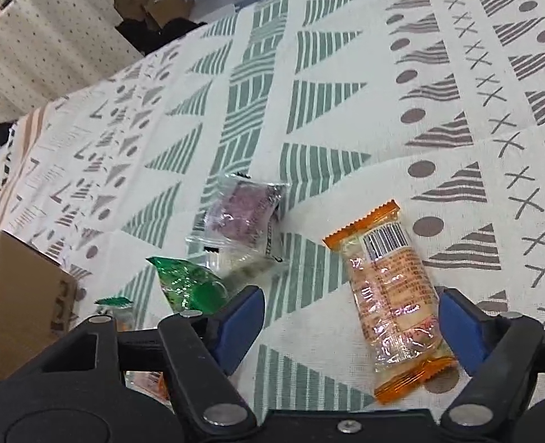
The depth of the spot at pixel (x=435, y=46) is 30.5 cm.
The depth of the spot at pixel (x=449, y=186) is 23.8 cm.
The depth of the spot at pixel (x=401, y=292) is 19.3 cm.
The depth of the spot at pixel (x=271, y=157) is 33.2 cm.
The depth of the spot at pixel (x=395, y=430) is 5.4 cm.
